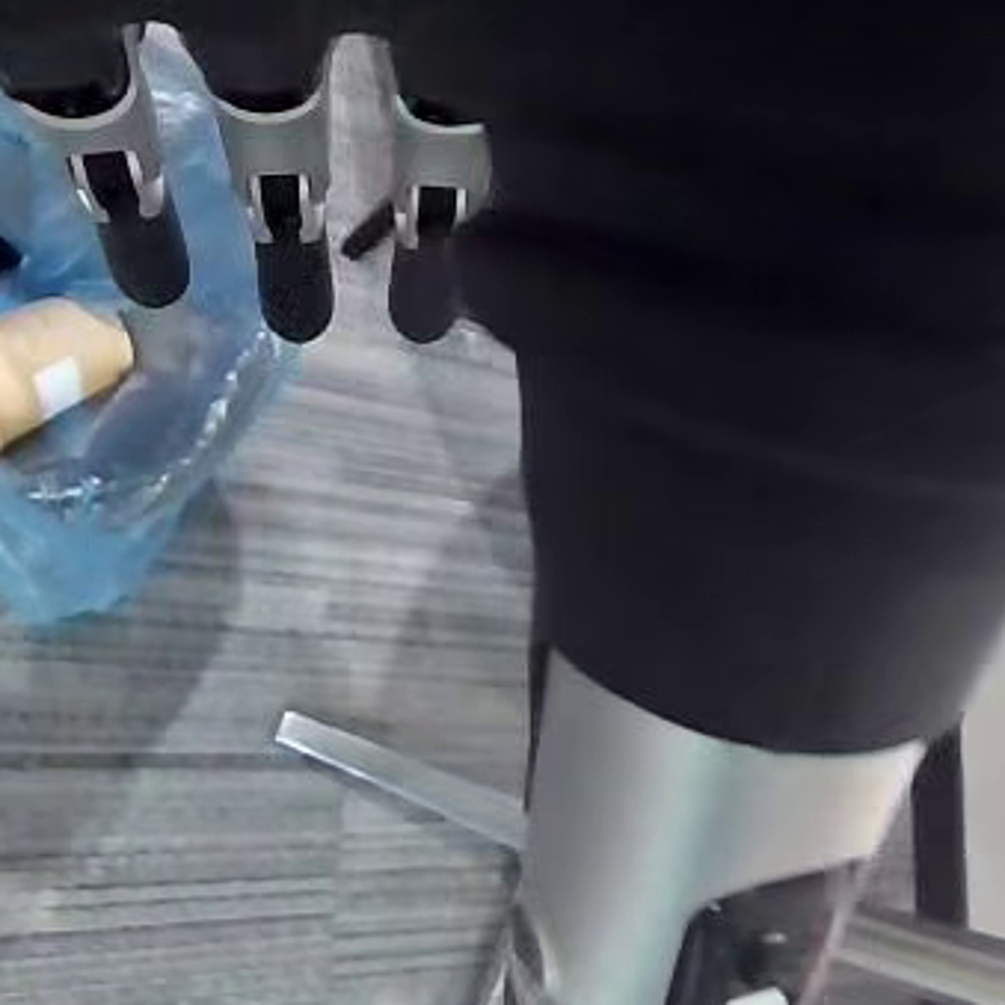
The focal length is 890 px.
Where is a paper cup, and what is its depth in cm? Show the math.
Position in the image: (25, 372)
Endpoints: (8, 316), (57, 414)
Apparent span = √((57 − 8)² + (414 − 316)²) = 110 px
Real span ≈ 6.5 cm
Depth = focal length × real span / apparent span = 890 × 6.5 / 110 = 52.6 cm
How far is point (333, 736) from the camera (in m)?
0.633
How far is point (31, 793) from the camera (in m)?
0.547
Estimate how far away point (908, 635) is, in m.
0.061
